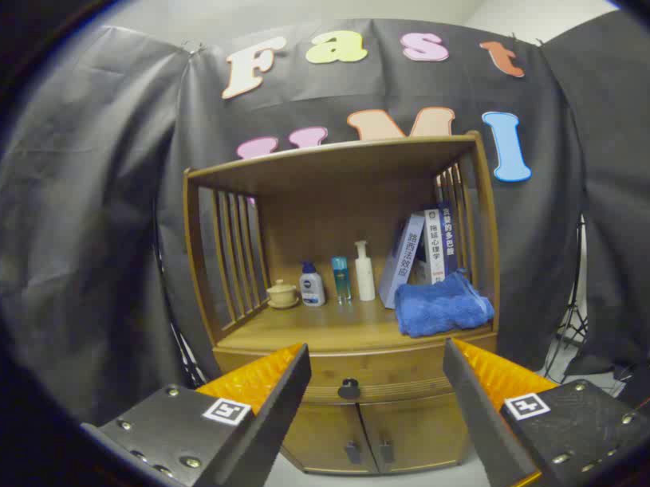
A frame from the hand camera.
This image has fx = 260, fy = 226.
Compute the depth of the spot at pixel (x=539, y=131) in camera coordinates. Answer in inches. roughly 26.4 in
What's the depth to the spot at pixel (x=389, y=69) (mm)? roughly 732 mm
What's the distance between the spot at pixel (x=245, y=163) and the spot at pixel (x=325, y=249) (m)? roughly 0.411 m
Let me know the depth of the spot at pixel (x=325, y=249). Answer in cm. roughly 77.8 cm
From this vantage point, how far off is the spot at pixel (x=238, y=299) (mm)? roughly 611 mm
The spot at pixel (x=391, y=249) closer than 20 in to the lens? no
